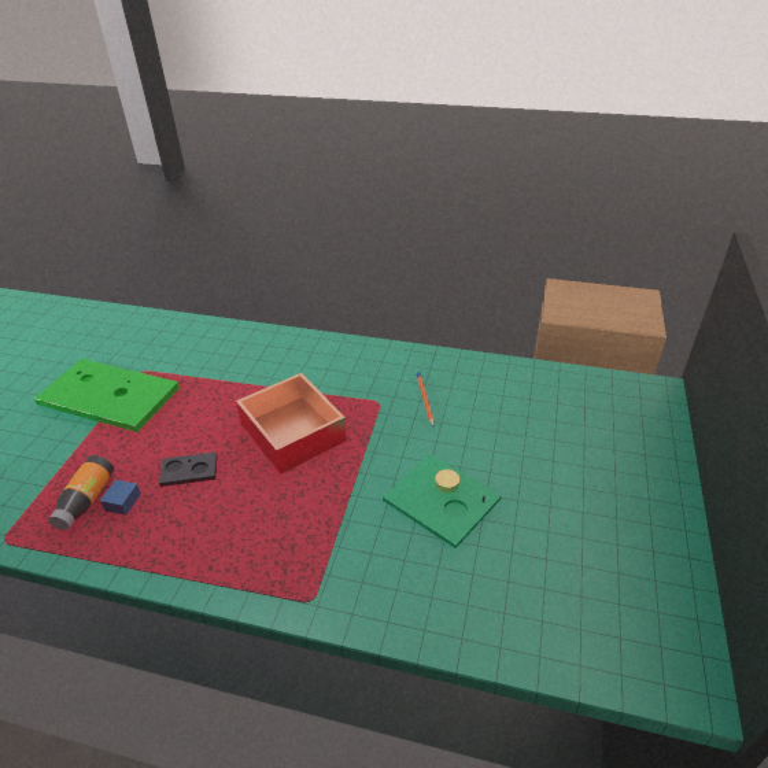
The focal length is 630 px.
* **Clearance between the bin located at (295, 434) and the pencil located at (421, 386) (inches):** 5.6
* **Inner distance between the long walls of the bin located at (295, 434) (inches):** 4.4
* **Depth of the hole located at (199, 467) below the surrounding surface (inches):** 0.3
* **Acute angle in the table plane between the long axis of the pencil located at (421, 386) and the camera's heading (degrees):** 7
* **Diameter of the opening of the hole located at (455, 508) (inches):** 1.3
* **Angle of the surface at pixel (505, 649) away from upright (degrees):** 90
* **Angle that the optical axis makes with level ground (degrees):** 40
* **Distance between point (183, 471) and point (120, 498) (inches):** 3.9
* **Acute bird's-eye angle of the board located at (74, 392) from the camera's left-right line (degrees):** 20
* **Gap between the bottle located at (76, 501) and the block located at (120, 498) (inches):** 0.6
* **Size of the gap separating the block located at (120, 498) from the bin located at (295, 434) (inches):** 7.4
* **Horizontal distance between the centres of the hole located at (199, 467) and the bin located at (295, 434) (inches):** 6.3
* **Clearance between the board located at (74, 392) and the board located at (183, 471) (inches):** 3.7
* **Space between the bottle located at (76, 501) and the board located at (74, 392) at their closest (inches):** 3.8
